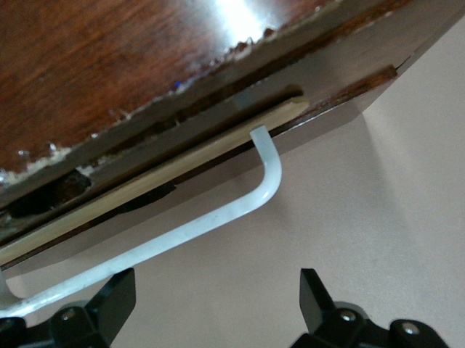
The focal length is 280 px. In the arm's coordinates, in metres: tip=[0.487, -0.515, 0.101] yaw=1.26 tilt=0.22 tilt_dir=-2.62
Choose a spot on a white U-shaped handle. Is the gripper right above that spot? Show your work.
White U-shaped handle: at (13, 306)
Going straight down, the gripper lands at: (242, 247)
Gap right in the picture ≈ -0.094 m
Gap up in the picture ≈ -0.002 m
Picture right, in the arm's axes = (cos(yaw), sin(yaw)) = (cos(1.26), sin(1.26)) = (0.306, 0.952)
Picture up, in the arm's axes = (-sin(yaw), cos(yaw)) = (-0.952, 0.306)
Move = gap right × picture right + gap up × picture up = -0.094 × (0.306, 0.952) + (-0.002) × (-0.952, 0.306) = (-0.027, -0.090) m
Target = tip + move = (0.487, -0.515) + (-0.027, -0.090) = (0.460, -0.605) m
Distance to move = √((-0.027)² + (-0.090)²) = 0.094 m
Lined up (within 0.02 m)? 0.094 ≥ 0.02, so no
